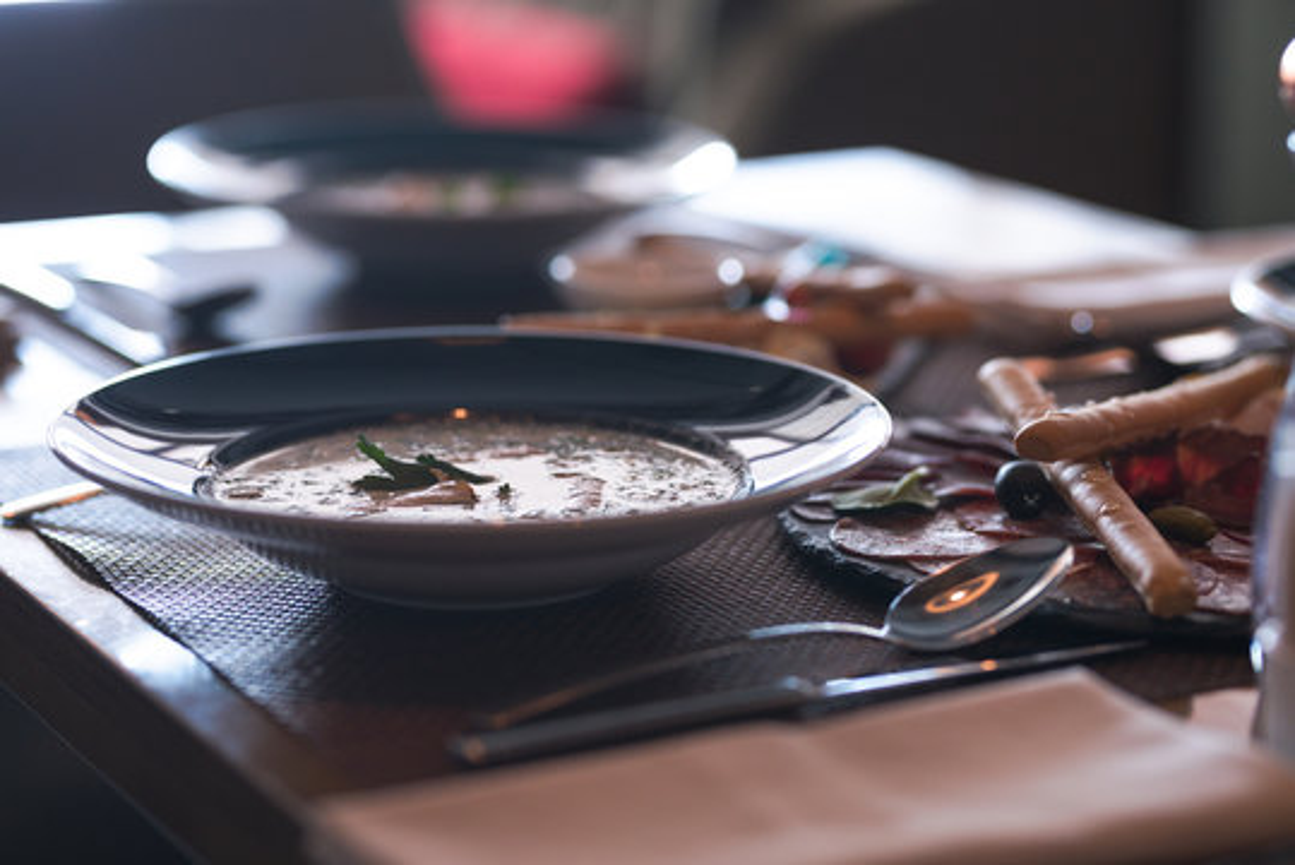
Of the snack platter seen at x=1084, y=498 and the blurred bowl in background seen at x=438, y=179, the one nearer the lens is the snack platter.
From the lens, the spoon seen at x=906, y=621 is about 81.1cm away.
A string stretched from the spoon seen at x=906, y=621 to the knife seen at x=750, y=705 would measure 7.7cm.
